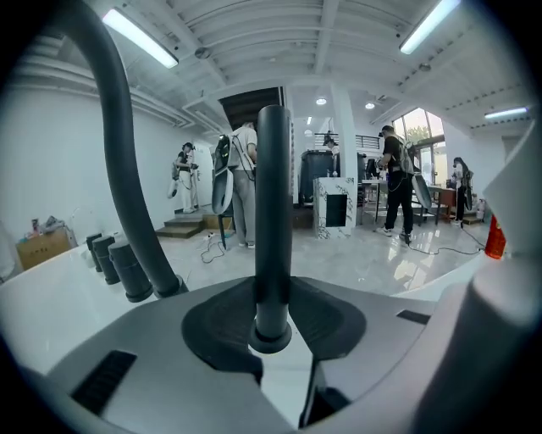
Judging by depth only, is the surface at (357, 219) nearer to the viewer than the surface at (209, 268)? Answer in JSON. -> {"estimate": false}
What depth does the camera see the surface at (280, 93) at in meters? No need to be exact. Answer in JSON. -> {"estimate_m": 3.2}
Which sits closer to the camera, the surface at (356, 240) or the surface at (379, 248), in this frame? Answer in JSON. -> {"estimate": "surface at (379, 248)"}
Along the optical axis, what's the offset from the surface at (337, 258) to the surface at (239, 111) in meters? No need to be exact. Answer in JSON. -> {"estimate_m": 1.9}
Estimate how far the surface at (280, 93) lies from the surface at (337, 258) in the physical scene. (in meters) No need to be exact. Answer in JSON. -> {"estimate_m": 4.8}
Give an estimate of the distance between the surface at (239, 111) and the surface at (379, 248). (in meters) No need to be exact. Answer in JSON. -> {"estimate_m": 5.3}
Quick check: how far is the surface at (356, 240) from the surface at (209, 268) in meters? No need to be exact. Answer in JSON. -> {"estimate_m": 2.5}
